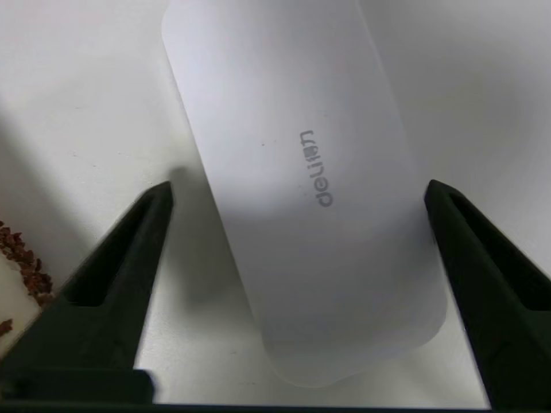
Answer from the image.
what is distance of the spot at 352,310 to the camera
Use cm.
Roughly 11.0 centimeters from the viewpoint.
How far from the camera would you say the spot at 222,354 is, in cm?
Estimated at 14.0 centimeters.
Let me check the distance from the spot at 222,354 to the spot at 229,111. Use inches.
Best guess: 3.6 inches.
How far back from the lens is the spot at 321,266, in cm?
The camera is 10.7 centimeters from the spot at 321,266.
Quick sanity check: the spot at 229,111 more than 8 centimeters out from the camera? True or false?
True.
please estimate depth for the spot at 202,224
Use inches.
I'd say 5.4 inches.
